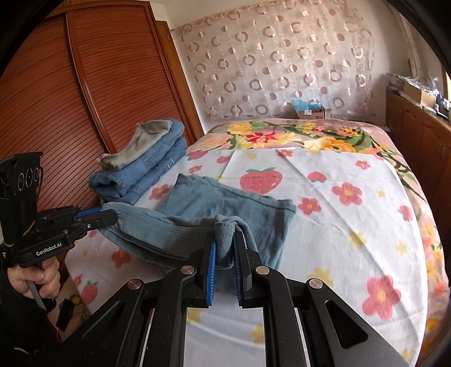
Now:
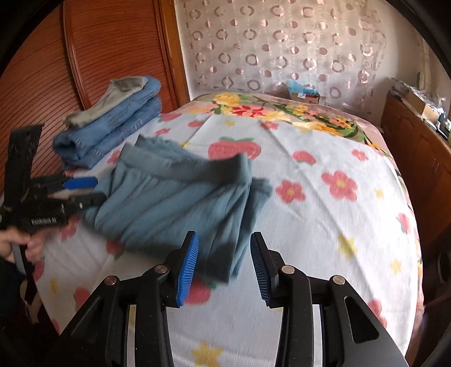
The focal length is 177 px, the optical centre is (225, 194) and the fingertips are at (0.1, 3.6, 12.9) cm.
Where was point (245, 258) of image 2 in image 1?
[281, 259]
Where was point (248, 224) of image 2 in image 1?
[282, 234]
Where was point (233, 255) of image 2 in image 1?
[272, 257]
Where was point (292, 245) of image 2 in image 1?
[315, 243]
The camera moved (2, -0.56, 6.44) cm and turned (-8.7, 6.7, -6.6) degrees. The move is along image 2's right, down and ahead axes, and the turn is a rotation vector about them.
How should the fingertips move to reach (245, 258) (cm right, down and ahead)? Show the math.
Match in image 1: (281, 259)
Lens distortion: too large to triangulate
Depth by eye ~ 15.7 cm
Right of the camera ~ 1.8 cm
Down from the camera ~ 6.0 cm
From the fingertips = (right, down, depth) - fingertips = (1.8, 6.0, 15.7) - (0.1, 3.6, 12.9) = (1.7, 2.4, 2.8) cm
Would the fingertips close on that exact spot? no
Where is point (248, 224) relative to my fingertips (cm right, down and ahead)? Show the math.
Match in image 1: (282, 234)
Lens distortion: too large to triangulate
Depth by eye ~ 16.8 cm
Right of the camera = (x - centre x) * depth / focal length = (248 - 225) * 16.8 / 177 = 2.2 cm
Down from the camera = (y - centre y) * depth / focal length = (224 - 194) * 16.8 / 177 = 2.8 cm
From the fingertips = (right, down, depth) - fingertips = (2.2, 2.8, 16.8) - (0.1, 3.6, 12.9) = (2.1, -0.8, 3.9) cm
Would the fingertips close on that exact spot? no
